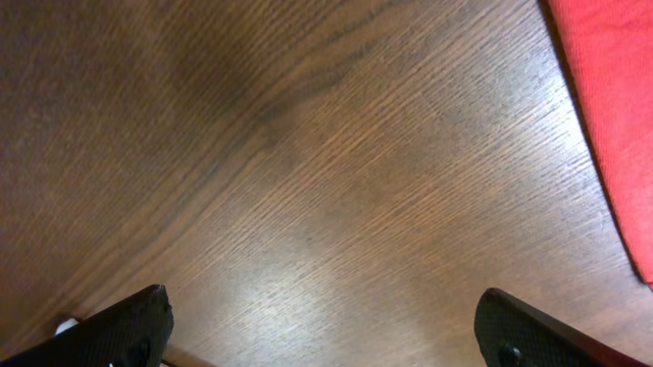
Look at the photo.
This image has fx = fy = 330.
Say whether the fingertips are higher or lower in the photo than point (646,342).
higher
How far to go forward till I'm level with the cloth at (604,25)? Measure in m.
0.067
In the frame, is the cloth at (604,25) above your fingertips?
yes
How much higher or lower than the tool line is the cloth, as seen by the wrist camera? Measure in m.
0.073 up
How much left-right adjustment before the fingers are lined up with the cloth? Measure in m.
0.106 right
